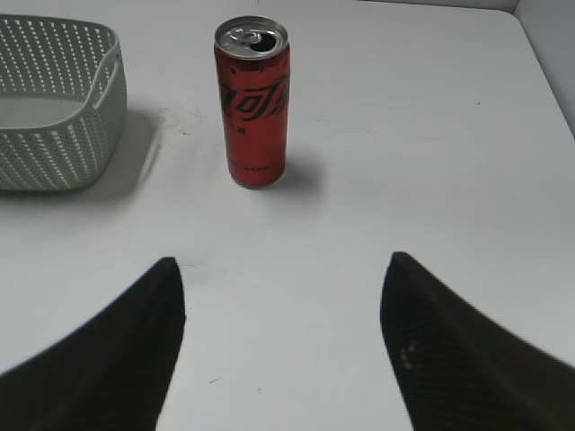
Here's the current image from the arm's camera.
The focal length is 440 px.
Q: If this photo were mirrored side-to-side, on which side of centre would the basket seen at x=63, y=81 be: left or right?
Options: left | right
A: right
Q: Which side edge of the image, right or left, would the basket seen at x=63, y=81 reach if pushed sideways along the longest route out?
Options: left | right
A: right
